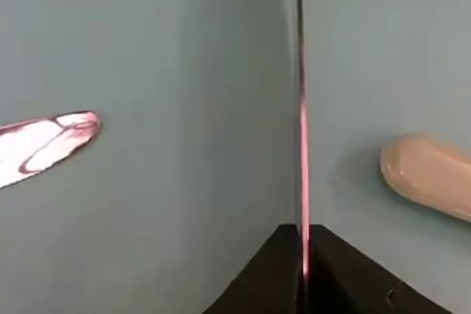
Say whether the thin blade at (x=300, y=87) is less than 6.9 cm from the pincer tips.
[A] Yes
[B] No
A

